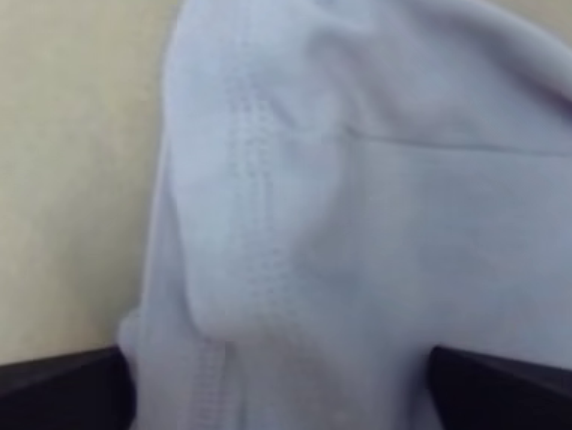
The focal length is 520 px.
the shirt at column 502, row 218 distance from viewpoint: 11.5 cm
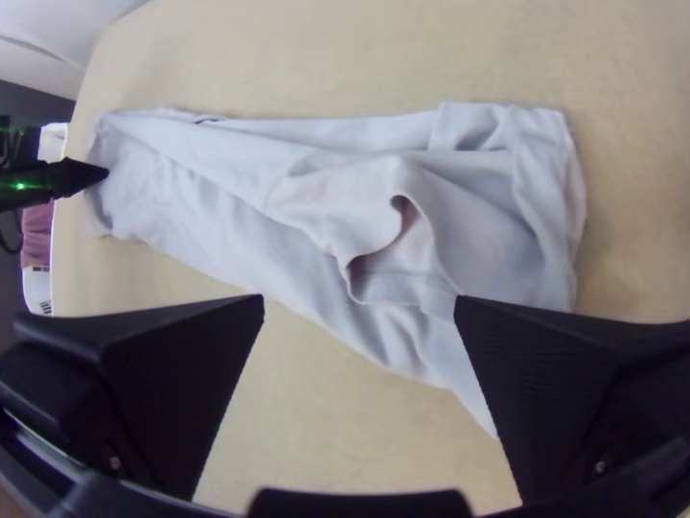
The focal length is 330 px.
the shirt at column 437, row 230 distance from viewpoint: 14.5 cm
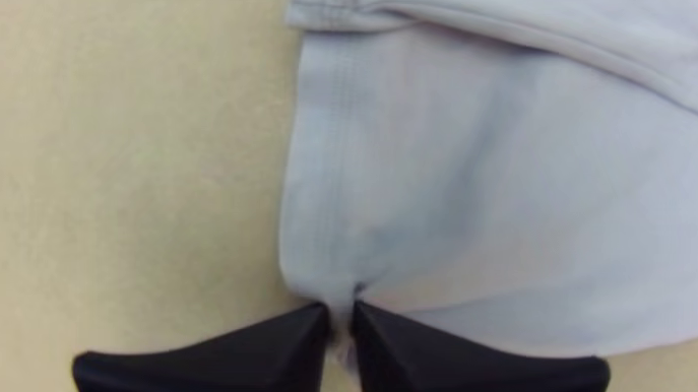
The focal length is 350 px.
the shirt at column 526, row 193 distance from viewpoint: 12.6 cm
